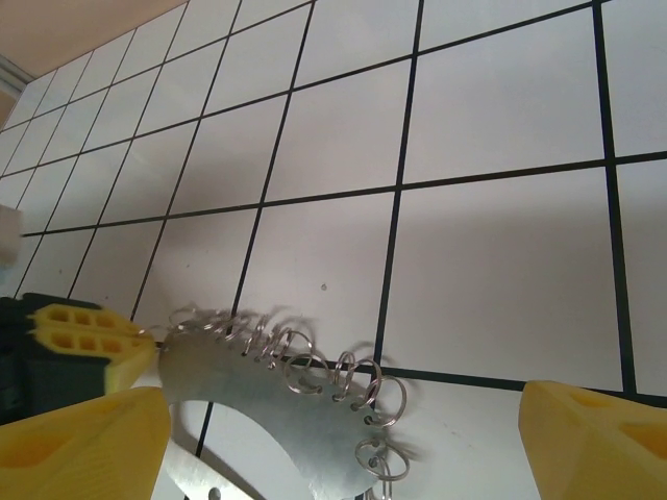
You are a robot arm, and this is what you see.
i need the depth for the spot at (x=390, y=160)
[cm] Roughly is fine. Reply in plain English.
The camera is separated from the spot at (x=390, y=160) by 24 cm.
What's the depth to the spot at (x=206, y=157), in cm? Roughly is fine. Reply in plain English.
The z-distance from the camera to the spot at (x=206, y=157) is 34 cm.
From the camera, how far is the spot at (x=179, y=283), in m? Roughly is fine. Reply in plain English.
The spot at (x=179, y=283) has a depth from the camera of 0.29 m.
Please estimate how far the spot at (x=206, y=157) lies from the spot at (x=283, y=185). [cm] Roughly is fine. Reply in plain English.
From the spot at (x=206, y=157) to the spot at (x=283, y=185) it is 10 cm.
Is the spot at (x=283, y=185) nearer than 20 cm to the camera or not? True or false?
false
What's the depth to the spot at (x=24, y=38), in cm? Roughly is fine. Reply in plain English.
The z-distance from the camera to the spot at (x=24, y=38) is 65 cm.
